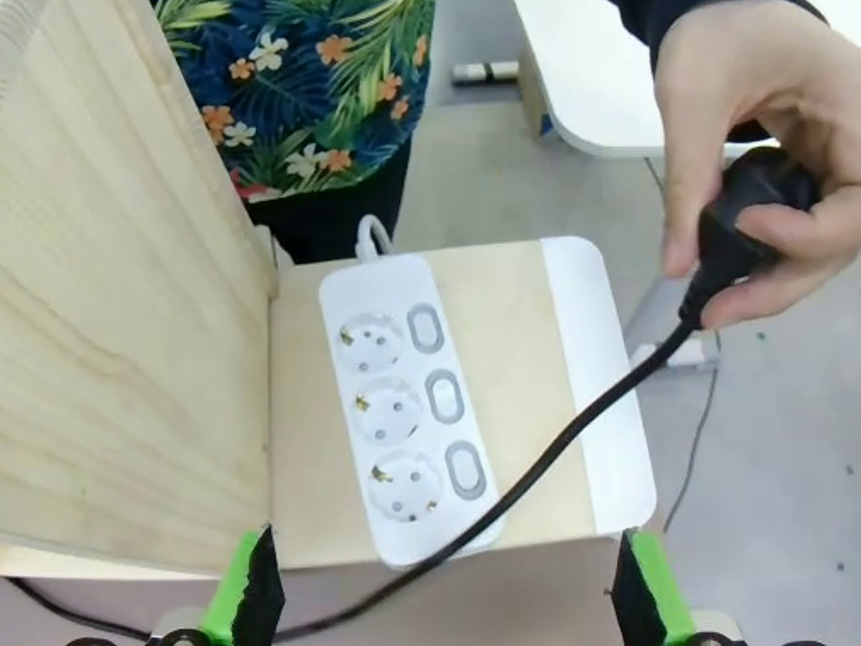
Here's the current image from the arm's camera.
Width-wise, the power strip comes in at 6.8 centimetres.
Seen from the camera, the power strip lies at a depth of 33.2 centimetres.
